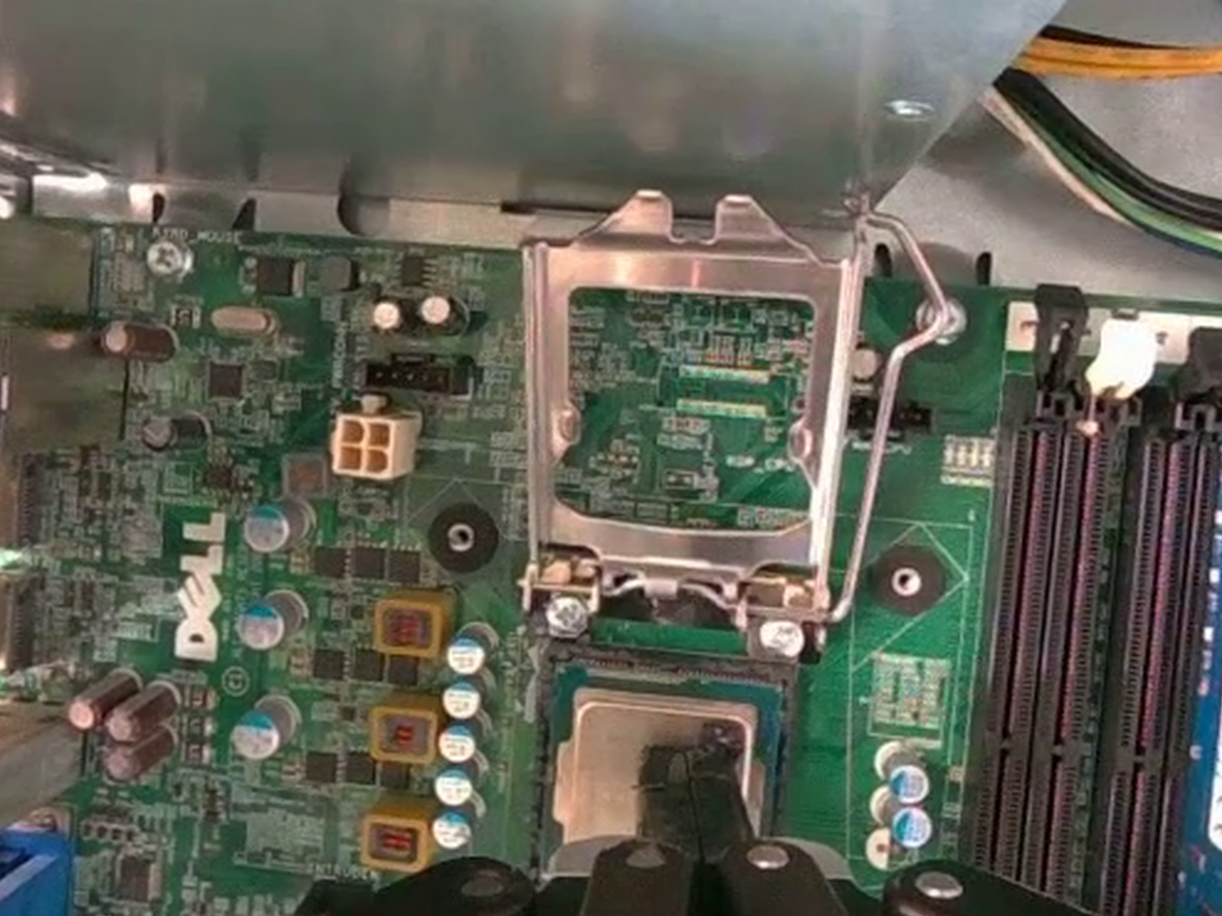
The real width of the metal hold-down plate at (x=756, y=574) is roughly 4.7 cm.
